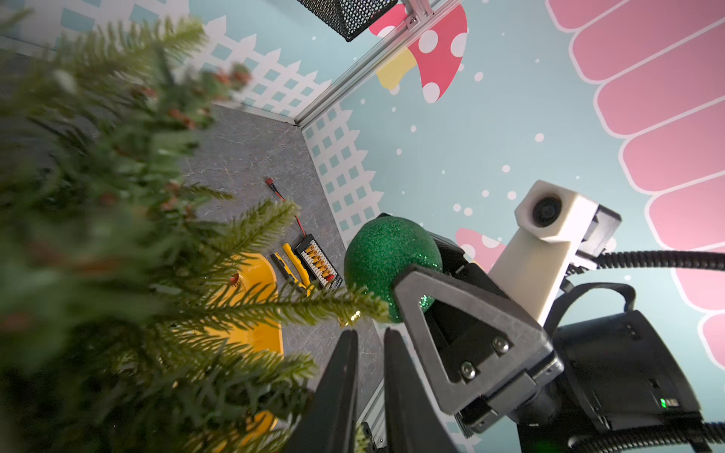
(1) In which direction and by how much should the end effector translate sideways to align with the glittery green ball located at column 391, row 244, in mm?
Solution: 14 millimetres right
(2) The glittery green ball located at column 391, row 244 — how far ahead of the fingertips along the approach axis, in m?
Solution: ~0.052 metres
